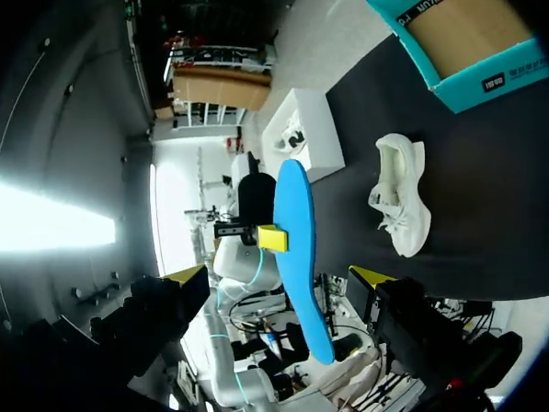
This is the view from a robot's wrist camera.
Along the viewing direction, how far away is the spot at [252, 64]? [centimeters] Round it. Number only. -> 276
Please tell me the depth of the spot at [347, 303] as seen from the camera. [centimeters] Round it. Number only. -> 174
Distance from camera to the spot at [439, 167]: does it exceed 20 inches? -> Nope.
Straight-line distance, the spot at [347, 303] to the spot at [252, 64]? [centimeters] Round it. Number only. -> 383
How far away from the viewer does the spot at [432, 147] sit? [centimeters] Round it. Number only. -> 32
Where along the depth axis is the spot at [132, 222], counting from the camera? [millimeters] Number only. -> 3962
